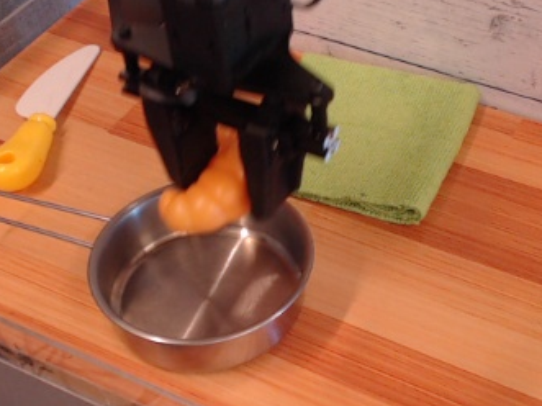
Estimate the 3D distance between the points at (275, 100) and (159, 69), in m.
0.06
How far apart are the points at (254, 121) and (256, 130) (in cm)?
0.4
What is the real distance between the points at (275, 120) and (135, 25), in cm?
8.0
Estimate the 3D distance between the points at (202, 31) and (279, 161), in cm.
5.8
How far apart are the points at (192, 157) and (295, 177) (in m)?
0.05
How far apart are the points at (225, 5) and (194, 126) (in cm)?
7.8
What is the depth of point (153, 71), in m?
0.40
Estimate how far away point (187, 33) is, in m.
0.37
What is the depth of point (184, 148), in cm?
42.1
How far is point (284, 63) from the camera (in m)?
0.38
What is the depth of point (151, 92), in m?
0.40
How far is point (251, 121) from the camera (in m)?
0.38
